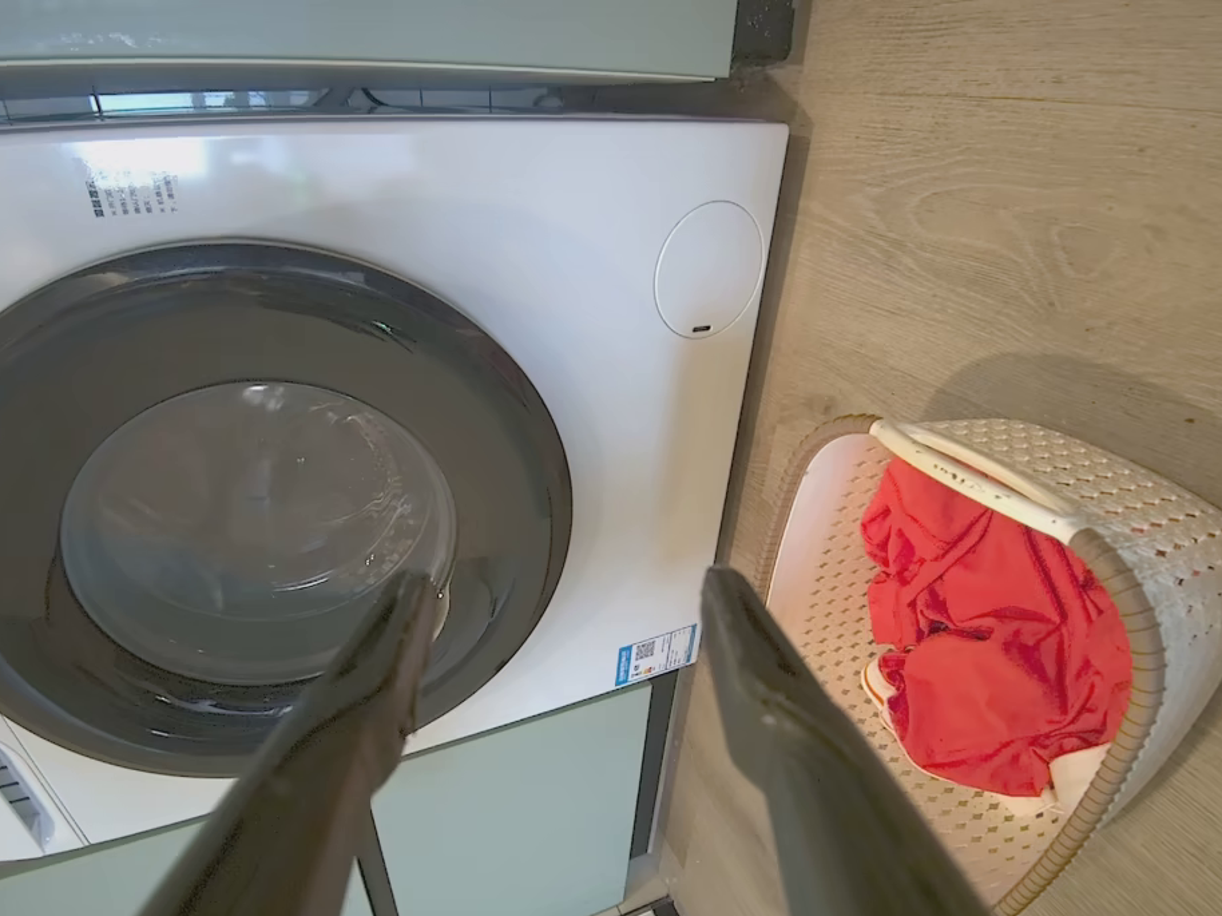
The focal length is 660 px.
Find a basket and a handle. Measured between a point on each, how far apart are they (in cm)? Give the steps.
Basket: pixel (1166, 550), depth ≈ 28.6 cm
Handle: pixel (928, 449), depth ≈ 32.6 cm
Offset across the image ≈ 10.0 cm
Depth offset = 32.6 − 28.6 = 4.0 cm
Straight-line distance = √(offset across the image² + depth offset²) = √(10.0² + 4.0²) = 10.8 cm
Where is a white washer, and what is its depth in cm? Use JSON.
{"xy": [162, 376], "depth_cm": 42.9}
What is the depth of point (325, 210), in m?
0.444
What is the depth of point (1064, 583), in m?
0.371
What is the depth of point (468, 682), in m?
0.662
